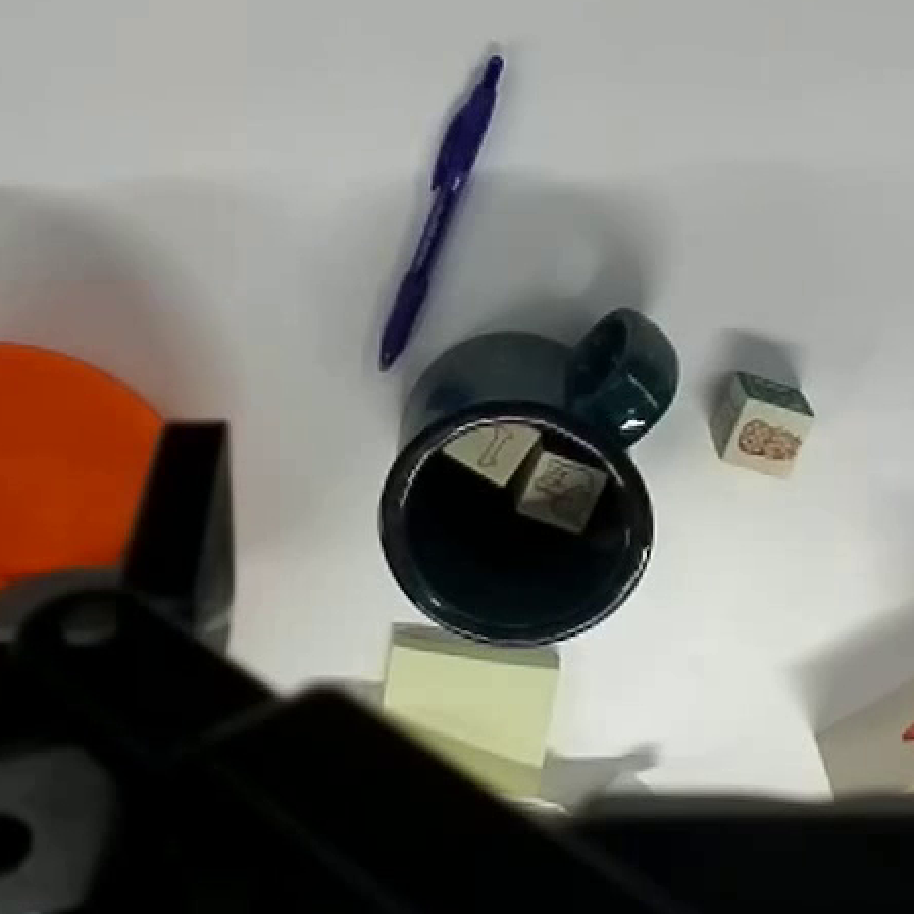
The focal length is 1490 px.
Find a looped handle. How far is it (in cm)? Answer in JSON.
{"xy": [627, 372], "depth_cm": 58.4}
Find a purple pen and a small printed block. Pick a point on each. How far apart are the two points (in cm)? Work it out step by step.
Purple pen: at (443, 211), depth ≈ 61.9 cm
Small printed block: at (766, 425), depth ≈ 61.2 cm
Difference in the image plane ≈ 15.8 cm
Depth difference = 61.9 − 61.2 = 0.7 cm
Total distance = √(difference in the image plane² + depth difference²) = √(15.8² + 0.7²) = 15.8 cm
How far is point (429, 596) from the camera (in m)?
0.586
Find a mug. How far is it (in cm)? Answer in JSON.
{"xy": [517, 551], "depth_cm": 62.3}
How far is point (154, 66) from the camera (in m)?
0.614
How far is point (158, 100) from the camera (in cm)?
61.9
